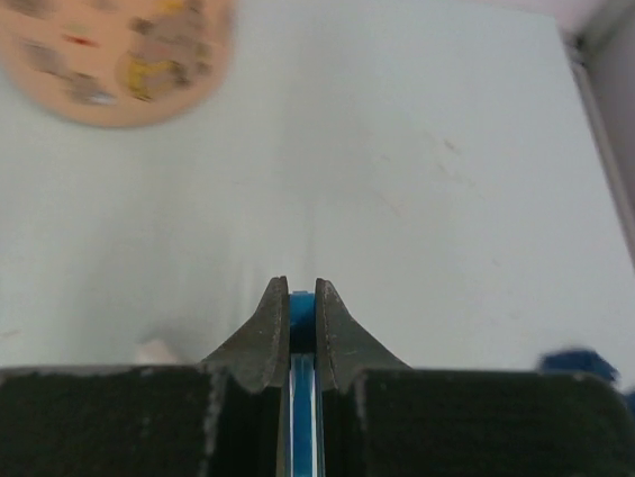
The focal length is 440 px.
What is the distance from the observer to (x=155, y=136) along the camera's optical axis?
38.6 cm

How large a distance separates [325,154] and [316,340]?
1.080 feet

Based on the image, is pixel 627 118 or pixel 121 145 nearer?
pixel 121 145

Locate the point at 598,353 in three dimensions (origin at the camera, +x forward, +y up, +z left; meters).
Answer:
(0.366, -0.096, -0.234)

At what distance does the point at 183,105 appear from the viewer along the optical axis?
379 mm

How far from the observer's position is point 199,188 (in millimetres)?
371

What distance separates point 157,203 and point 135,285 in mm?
72

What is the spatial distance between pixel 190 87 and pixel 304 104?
113 mm

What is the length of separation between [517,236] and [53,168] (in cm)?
40.9

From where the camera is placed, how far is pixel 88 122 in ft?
1.195

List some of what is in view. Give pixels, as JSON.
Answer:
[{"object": "thin blue bar", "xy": [301, 419]}]

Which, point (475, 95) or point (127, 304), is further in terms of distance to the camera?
point (475, 95)

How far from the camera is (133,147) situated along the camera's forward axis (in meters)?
0.377

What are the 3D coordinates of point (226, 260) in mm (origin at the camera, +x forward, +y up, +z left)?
(347, -17, 72)

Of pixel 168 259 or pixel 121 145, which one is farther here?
pixel 121 145

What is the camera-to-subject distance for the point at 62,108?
0.351 m

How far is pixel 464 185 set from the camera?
420mm

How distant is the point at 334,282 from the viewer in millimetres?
354
